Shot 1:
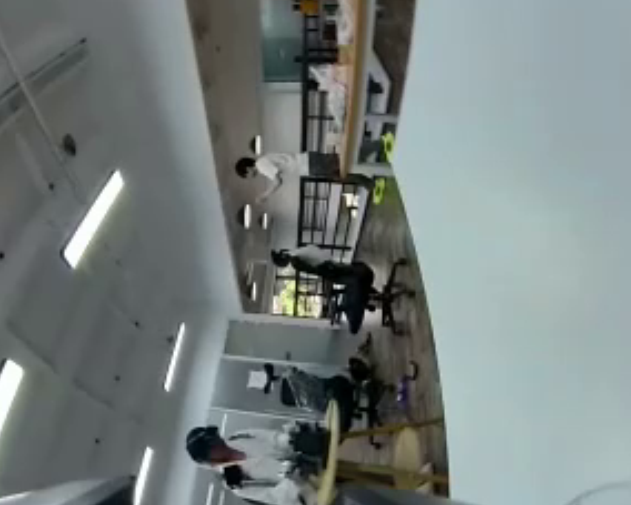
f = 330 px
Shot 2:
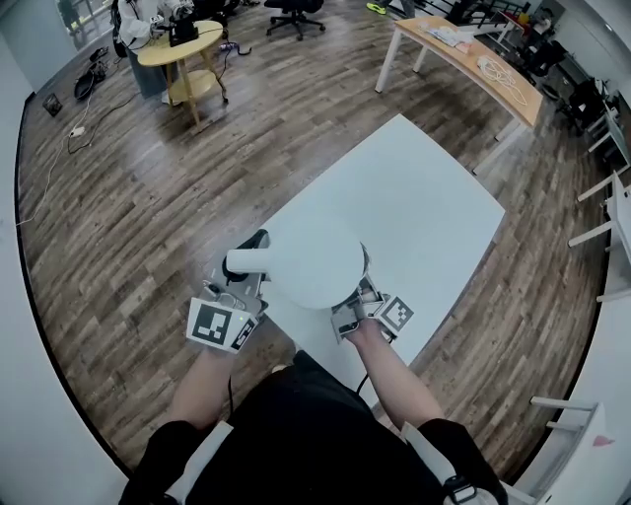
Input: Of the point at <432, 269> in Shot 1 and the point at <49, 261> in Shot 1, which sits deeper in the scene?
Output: point at <49, 261> in Shot 1
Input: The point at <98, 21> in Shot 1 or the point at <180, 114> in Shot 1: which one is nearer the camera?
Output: point at <98, 21> in Shot 1
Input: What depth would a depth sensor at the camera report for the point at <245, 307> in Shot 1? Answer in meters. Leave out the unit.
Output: 5.48
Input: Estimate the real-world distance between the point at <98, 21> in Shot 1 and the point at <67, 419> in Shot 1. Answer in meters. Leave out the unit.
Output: 4.33
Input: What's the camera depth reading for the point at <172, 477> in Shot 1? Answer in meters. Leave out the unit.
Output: 4.01
